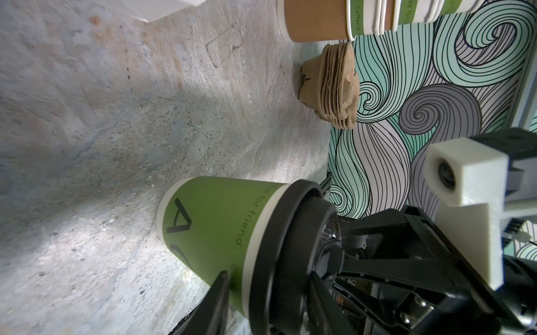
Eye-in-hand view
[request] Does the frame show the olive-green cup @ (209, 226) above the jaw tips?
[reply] Yes.
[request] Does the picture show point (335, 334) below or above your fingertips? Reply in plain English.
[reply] In the picture, point (335, 334) is below the fingertips.
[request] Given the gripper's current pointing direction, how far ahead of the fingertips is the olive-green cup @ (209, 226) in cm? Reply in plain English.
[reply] In the gripper's forward direction, the gap from the tips to the olive-green cup @ (209, 226) measures 2.5 centimeters.
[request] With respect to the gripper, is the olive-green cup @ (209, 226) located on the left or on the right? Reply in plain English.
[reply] Relative to the gripper, the olive-green cup @ (209, 226) is on the left.
